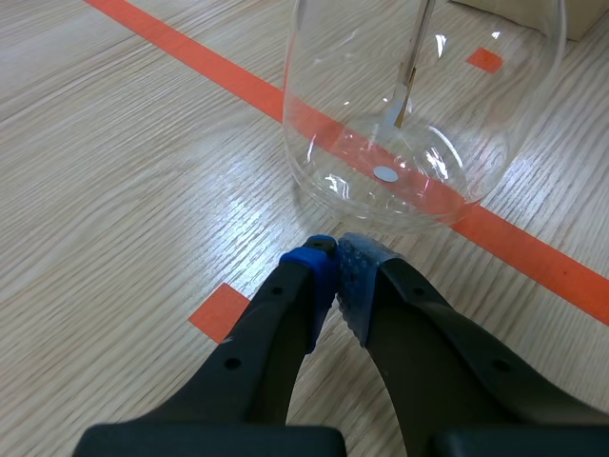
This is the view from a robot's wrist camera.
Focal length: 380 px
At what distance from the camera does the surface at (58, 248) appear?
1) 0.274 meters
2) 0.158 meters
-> 2
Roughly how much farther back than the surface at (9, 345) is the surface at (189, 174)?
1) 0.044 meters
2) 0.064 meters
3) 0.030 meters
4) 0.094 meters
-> 1
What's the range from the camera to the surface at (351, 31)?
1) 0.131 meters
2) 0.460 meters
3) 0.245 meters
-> 3
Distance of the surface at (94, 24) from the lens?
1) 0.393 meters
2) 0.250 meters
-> 2
